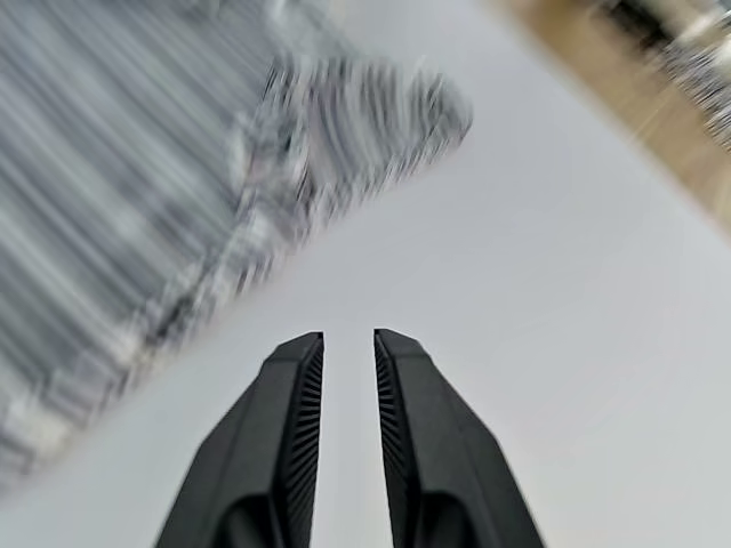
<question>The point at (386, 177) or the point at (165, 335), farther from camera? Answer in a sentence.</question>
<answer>Between the point at (386, 177) and the point at (165, 335), the object deeper in the scene is the point at (386, 177).</answer>
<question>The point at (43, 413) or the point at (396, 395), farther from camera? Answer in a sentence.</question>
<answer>Between the point at (43, 413) and the point at (396, 395), the object deeper in the scene is the point at (43, 413).</answer>
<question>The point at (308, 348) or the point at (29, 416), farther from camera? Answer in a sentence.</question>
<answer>Between the point at (308, 348) and the point at (29, 416), the object deeper in the scene is the point at (29, 416).</answer>
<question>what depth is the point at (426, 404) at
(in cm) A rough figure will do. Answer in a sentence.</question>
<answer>Looking through the camera, the point at (426, 404) is about 7cm away.</answer>
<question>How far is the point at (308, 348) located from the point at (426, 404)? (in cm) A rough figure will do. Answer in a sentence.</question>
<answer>In the real scene, the point at (308, 348) and the point at (426, 404) are separated by 3cm, point to point.</answer>
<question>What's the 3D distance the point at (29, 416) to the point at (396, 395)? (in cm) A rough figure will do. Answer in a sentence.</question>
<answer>Between the point at (29, 416) and the point at (396, 395), the distance is 13cm.</answer>
